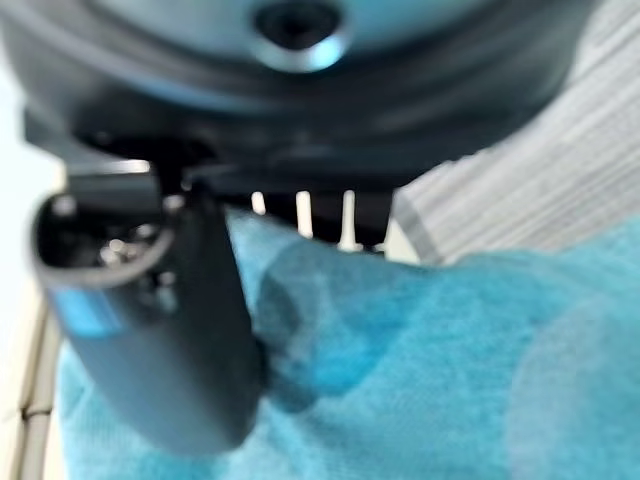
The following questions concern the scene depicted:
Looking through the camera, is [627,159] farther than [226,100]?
Yes

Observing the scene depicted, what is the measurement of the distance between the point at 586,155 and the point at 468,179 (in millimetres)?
214

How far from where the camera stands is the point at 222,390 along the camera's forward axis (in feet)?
0.28

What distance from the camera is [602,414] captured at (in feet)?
0.23

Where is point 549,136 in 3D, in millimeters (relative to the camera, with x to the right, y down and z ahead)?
(456, -224, 596)

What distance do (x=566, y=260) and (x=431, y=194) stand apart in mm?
748

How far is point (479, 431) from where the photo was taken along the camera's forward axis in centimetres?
8.7

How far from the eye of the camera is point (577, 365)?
0.08m

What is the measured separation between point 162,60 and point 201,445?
101mm

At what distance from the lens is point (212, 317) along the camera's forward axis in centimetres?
7.7

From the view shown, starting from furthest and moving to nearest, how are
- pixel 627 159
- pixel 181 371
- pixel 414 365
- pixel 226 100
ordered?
pixel 627 159, pixel 414 365, pixel 181 371, pixel 226 100

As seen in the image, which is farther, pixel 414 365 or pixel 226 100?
pixel 414 365

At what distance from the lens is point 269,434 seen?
0.10 meters

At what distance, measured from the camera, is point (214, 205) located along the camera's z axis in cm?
7.3

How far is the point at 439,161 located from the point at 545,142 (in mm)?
706

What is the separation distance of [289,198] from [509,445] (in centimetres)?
9.8

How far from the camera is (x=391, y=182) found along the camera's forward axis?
0.249 ft

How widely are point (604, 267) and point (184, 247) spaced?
0.355 ft

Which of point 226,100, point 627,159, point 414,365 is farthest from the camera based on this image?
point 627,159

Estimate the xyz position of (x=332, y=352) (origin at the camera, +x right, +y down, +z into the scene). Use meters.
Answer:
(0.004, 0.033, 0.098)

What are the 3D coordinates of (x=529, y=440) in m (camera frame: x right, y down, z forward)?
(0.059, 0.054, 0.084)

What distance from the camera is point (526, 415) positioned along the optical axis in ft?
0.28
